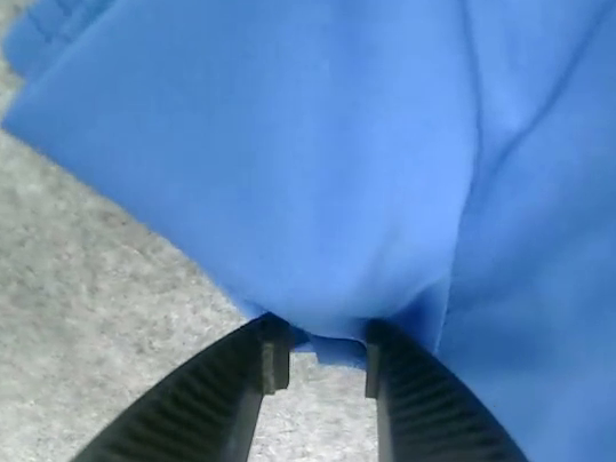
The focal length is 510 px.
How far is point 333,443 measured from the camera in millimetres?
151

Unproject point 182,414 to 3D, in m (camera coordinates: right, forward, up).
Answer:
(-0.023, 0.093, -0.033)

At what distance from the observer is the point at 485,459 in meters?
0.084

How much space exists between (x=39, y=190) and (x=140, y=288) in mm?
31

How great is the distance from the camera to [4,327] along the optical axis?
14.2 cm

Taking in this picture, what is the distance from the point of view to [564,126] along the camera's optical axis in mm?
100

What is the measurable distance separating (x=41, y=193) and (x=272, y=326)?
0.059 m

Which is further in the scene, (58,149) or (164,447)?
(58,149)

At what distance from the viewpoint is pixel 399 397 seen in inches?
3.85

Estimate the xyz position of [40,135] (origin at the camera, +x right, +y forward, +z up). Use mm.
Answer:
(-54, 107, 19)

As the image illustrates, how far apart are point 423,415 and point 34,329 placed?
10.7 centimetres

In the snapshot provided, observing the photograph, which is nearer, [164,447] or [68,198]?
[164,447]

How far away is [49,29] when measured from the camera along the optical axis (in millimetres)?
95

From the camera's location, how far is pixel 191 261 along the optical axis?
120 mm

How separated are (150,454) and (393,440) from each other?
40 millimetres

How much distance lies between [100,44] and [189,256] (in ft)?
0.157

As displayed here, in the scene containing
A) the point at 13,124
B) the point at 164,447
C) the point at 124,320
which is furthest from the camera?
the point at 124,320

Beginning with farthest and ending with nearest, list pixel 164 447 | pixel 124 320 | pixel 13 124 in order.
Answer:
1. pixel 124 320
2. pixel 13 124
3. pixel 164 447

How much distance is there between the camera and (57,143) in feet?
0.354

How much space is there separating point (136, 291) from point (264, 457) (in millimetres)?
71

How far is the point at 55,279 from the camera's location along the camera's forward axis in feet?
0.424

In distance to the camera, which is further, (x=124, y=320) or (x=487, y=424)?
(x=124, y=320)

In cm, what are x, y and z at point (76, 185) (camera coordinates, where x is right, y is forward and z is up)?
(-5.0, 11.3, 1.0)
